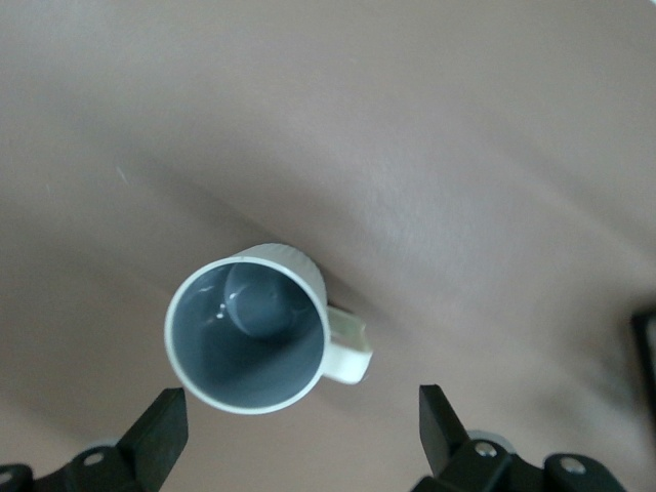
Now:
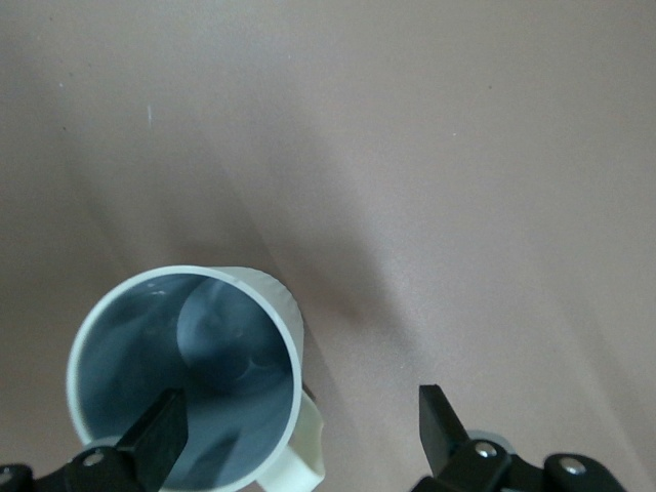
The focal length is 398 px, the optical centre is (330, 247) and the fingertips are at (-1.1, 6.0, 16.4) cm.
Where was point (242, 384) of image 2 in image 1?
[296, 327]
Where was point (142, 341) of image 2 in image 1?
[209, 329]
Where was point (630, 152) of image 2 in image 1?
out of view
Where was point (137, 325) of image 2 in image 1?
[200, 319]
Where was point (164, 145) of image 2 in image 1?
[145, 190]
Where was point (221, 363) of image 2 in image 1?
[272, 320]
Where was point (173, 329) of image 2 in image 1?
[225, 311]
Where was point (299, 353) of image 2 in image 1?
[320, 292]
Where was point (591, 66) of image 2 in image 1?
out of view
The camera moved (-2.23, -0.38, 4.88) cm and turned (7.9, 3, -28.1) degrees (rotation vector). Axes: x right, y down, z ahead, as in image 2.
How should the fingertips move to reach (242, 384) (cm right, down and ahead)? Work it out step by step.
In image 1: (296, 327)
Lens distortion: small
Corrected for the turn = (296, 327) rotated by (-7.9, -3, 28.1) degrees = (225, 353)
Parallax in y = 353 - 384 = -31 px
Pixels from centre = 353 - 247 = 106 px
Depth = (focal length * move down - pixels from centre * move ahead) / parallax = (398 * (-0.38) - 106 * 4.88) / (-31) = (-151.24 - 517.28) / (-31) = -668.52 / (-31) = 21.6 cm
Right of the camera = (x - centre x) * depth / focal length = (242 - 330) * 21.6 / 398 = -4.8 cm
Down from the camera = (y - centre y) * depth / focal length = (384 - 247) * 21.6 / 398 = 7.4 cm
From the fingertips = (right, down, depth) - fingertips = (-4.8, 7.4, 21.6) - (-1.1, 6.0, 16.4) = (-3.7, 1.4, 5.2) cm
Between the fingers? no
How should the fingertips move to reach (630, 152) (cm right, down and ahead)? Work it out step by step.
In image 1: out of view, so can't triangulate
Estimated depth ≈ 23.2 cm
Right of the camera ≈ 17.7 cm
Down from the camera ≈ -5.6 cm
From the fingertips = (right, down, depth) - fingertips = (17.7, -5.6, 23.2) - (-1.1, 6.0, 16.4) = (18.8, -11.6, 6.8) cm
Between the fingers? no
